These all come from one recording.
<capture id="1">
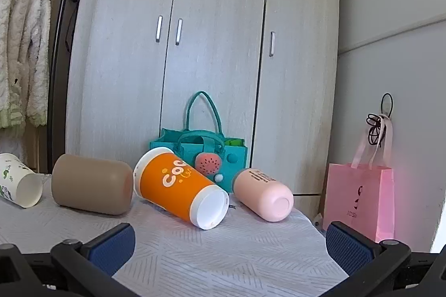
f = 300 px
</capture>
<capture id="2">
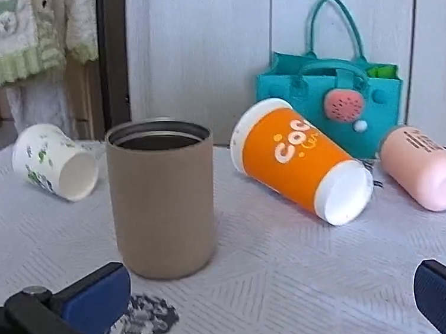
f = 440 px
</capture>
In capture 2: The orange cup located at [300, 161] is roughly 7.2 centimeters across.
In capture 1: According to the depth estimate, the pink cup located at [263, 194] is 43.1 centimeters from the camera.
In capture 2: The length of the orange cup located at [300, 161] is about 15.7 centimeters.
